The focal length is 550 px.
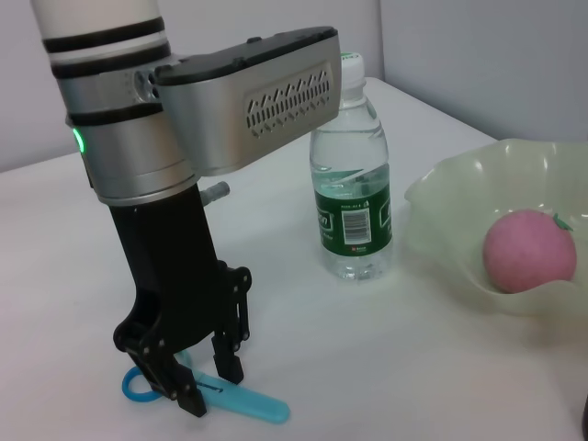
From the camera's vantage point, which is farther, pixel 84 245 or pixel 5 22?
pixel 5 22

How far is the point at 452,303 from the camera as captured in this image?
0.43 meters

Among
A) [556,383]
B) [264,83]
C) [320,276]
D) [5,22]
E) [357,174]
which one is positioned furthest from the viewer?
[5,22]

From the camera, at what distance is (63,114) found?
76.0cm

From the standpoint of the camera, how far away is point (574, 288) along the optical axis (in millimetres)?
342

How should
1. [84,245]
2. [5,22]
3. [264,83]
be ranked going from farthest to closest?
[5,22] > [84,245] > [264,83]

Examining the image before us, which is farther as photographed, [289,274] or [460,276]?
[289,274]

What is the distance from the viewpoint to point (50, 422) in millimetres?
377

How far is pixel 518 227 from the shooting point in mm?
399

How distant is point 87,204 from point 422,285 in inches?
15.52

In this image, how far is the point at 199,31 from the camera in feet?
2.56

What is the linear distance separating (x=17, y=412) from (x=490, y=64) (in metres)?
0.58

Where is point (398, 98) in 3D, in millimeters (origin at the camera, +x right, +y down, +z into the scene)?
(139, -175, 792)

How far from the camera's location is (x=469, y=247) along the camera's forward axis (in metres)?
0.47

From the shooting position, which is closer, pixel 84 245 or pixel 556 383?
pixel 556 383

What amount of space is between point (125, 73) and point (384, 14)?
0.66m

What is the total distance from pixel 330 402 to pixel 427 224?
0.17 m

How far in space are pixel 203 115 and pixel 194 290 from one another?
0.11 meters

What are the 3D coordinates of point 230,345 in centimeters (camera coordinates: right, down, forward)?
(-4.6, 8.1, 36.3)

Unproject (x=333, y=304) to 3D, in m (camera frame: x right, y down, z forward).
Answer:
(0.026, 0.066, 0.442)

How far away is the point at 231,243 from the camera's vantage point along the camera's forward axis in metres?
0.53

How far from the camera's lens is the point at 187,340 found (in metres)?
0.32

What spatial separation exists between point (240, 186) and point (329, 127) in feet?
0.79
